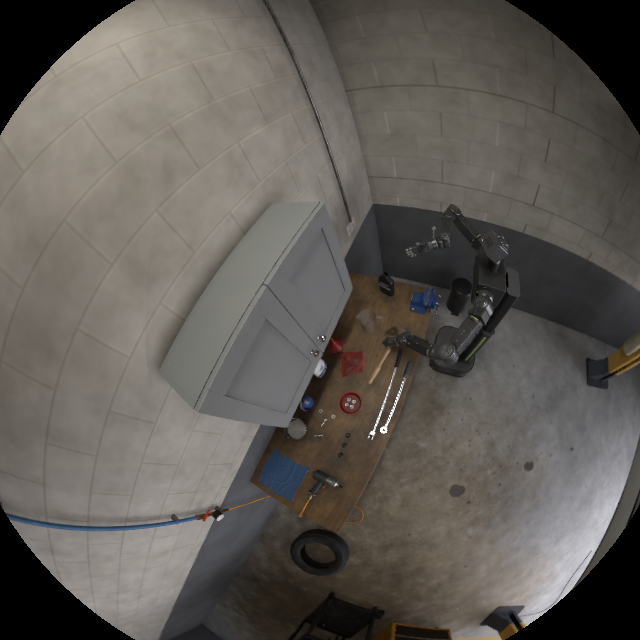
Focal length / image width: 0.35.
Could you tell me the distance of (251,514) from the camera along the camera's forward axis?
134.5 centimetres

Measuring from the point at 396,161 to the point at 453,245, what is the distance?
98.6 centimetres

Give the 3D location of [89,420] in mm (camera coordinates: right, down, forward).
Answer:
(-705, 308, 364)

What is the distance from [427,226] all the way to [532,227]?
102.2 cm

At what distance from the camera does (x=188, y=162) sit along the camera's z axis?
1.591 feet

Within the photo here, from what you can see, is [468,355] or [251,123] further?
[468,355]

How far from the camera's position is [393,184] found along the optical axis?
1.595m

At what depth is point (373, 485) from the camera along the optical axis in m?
1.683

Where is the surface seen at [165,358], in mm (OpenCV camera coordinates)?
(-515, 128, 612)

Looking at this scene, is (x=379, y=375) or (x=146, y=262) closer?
(x=146, y=262)

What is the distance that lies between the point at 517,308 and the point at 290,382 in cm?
277.2

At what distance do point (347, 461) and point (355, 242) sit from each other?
63.23 inches

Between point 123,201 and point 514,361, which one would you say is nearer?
point 123,201

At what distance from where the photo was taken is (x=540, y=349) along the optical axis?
1659 mm

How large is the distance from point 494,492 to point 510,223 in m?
2.491

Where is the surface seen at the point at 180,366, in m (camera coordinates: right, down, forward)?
(-0.421, 0.140, 0.572)

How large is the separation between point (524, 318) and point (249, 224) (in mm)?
2984

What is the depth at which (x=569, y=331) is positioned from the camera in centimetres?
154.2

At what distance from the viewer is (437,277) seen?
91.99 inches

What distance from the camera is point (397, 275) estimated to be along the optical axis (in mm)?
2674

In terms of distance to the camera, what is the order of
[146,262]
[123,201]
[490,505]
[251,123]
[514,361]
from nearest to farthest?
[123,201] < [146,262] < [251,123] < [490,505] < [514,361]

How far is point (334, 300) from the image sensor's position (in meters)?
1.053

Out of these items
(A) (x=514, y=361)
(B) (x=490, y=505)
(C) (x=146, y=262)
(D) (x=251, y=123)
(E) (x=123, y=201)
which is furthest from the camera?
(A) (x=514, y=361)
